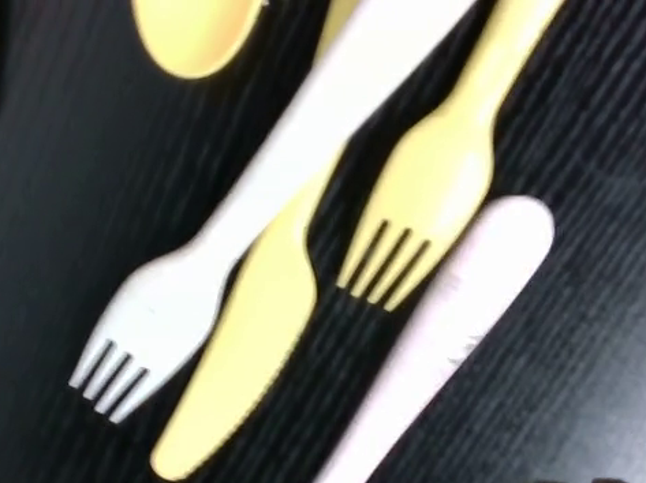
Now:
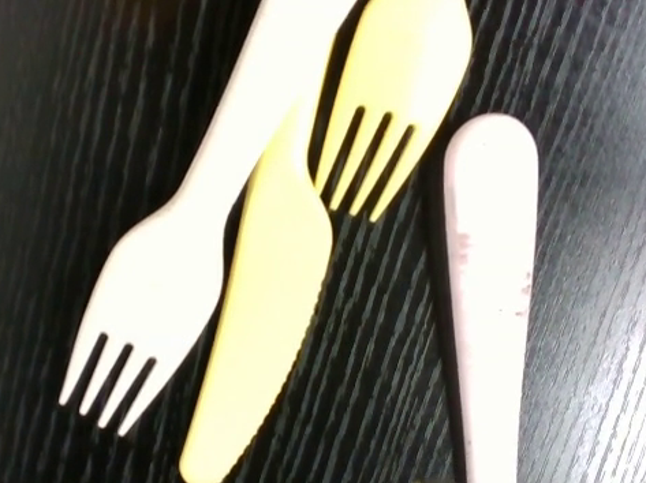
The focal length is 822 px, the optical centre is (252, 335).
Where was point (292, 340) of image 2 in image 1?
[264, 378]
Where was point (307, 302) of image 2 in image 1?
[282, 350]
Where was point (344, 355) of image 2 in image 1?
[305, 399]
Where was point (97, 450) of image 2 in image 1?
[90, 430]
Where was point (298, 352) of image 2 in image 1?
[268, 387]
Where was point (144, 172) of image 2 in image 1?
[171, 217]
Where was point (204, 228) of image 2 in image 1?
[207, 274]
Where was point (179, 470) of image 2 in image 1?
[150, 461]
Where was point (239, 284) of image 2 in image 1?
[226, 326]
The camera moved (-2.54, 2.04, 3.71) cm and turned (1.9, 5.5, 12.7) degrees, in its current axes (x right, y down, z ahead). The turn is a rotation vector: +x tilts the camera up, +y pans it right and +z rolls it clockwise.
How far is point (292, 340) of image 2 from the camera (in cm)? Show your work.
In image 1: (264, 378)
Lens distortion: small
Without the rotation = (264, 378) rotated by (-1.9, -5.5, -12.7) degrees = (198, 410)
Disparity in x = 198 - 292 = -94 px
Pixels from centre = 198 - 252 = -54 px
Depth = (focal length · move right - pixels from centre · move ahead) / disparity = (822 · (-2.54) - (-54) · 3.71) / (-94) = (-2087.88 - (-200.34)) / (-94) = -1887.54 / (-94) = 20.1 cm
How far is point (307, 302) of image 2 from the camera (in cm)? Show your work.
In image 1: (282, 350)
Lens distortion: small
Without the rotation = (282, 350) rotated by (-1.9, -5.5, -12.7) degrees = (209, 379)
Disparity in x = 209 - 307 = -98 px
Pixels from centre = 209 - 252 = -43 px
Depth = (focal length · move right - pixels from centre · move ahead) / disparity = (822 · (-2.54) - (-43) · 3.71) / (-98) = (-2087.88 - (-159.53)) / (-98) = -1928.35 / (-98) = 19.7 cm
